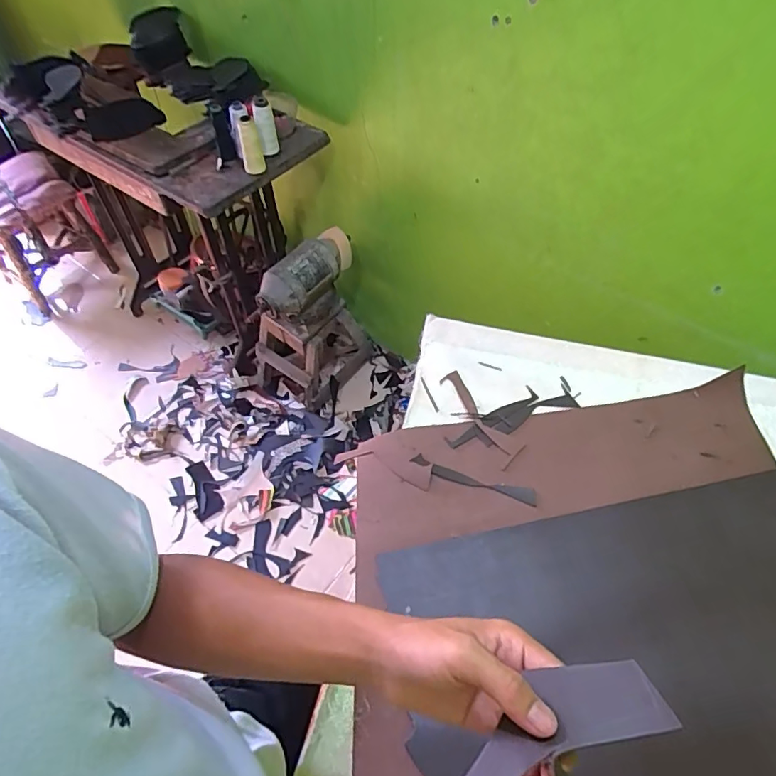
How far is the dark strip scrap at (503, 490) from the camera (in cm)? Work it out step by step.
Endpoints: (431, 467), (536, 499)
Physical span ≈ 14.4 cm
Span in the image = √((536 − 431)² + (499 − 467)²) = 110 px
Focal length ≈ 520 px
Depth = focal length × physical span ÷ span in the image = 520 × 14.4 ÷ 110 = 68.1 cm
